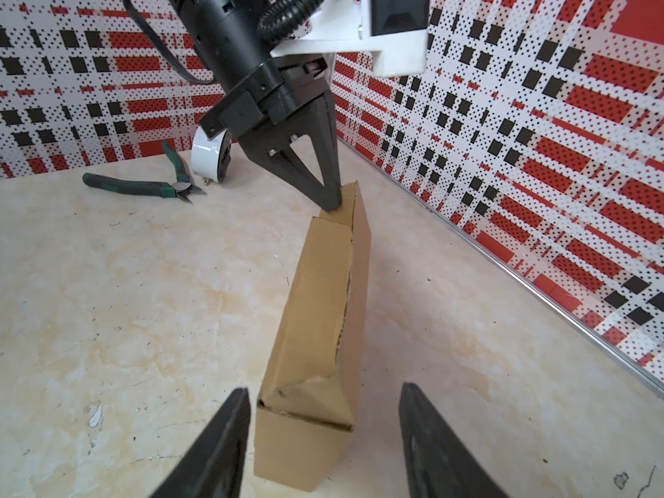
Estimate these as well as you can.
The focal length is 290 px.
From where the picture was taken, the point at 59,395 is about 26.0 centimetres away.
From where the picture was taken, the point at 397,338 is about 36.6 centimetres away.
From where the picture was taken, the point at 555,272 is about 49.3 centimetres away.
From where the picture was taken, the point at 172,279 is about 36.3 centimetres away.
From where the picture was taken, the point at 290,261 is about 42.0 centimetres away.
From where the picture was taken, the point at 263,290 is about 37.8 centimetres away.
